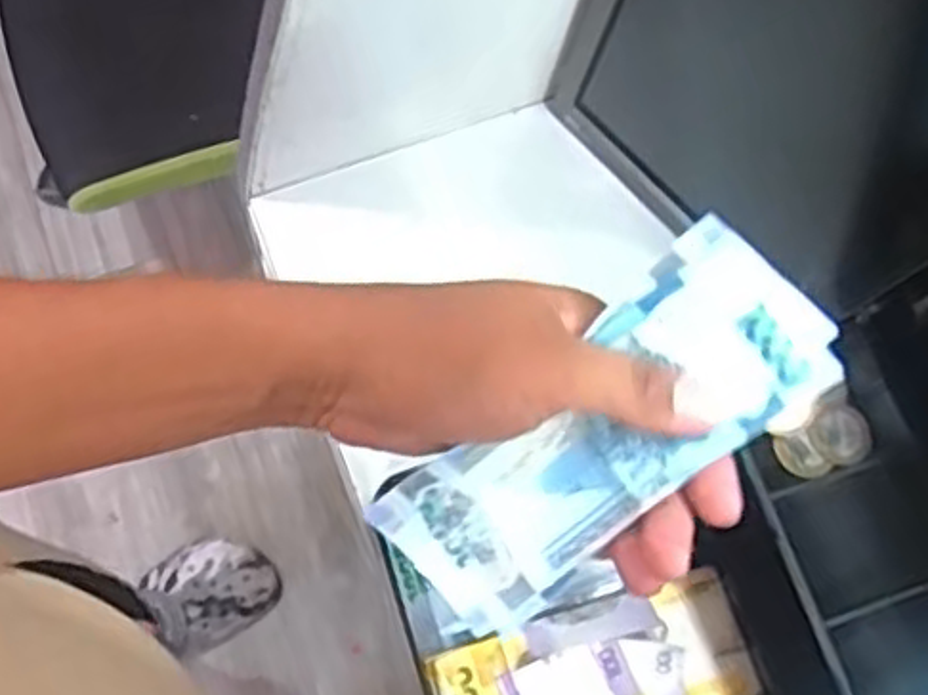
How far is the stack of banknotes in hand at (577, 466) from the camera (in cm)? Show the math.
Endpoints: (433, 588), (790, 282)
Physical size ≈ 16.2 cm
Apparent size = sqrt((790 - 433)^2 + (588 - 282)^2) = 470 px
Focal length ≈ 1080 px
Depth = focal length * physical size / apparent size = 1080 * 16.2 / 470 = 37.2 cm
